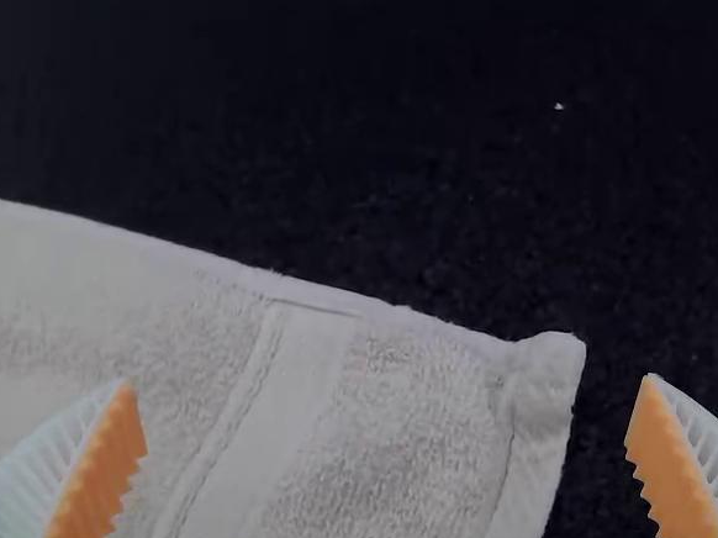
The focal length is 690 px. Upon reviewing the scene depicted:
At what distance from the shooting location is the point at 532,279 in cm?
17.3

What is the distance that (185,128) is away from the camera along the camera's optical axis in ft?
0.762

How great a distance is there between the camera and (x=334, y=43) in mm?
242

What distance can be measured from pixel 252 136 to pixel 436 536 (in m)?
0.142

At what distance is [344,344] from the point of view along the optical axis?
170mm

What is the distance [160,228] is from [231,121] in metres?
0.047

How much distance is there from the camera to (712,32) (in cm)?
21.3

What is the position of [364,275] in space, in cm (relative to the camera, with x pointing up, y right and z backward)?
(-0.2, 0.1, -18.4)

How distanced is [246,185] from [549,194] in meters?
0.092

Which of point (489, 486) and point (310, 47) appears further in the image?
point (310, 47)

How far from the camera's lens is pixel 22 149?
25.2 centimetres

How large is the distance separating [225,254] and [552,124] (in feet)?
0.351

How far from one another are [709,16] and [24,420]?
284 mm

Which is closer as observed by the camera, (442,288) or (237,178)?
(442,288)

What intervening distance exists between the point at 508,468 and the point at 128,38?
0.245 metres

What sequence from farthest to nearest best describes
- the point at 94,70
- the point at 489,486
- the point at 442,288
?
the point at 94,70 > the point at 442,288 > the point at 489,486

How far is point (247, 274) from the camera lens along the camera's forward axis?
190 millimetres

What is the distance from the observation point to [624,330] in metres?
0.160

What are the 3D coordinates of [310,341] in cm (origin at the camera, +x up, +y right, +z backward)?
(-1.8, -1.2, -17.4)

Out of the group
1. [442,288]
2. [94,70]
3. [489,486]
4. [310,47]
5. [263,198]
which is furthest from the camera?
[94,70]

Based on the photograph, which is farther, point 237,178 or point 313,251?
point 237,178

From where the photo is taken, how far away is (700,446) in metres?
0.097

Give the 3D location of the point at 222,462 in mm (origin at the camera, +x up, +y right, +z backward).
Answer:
(-47, -34, -160)
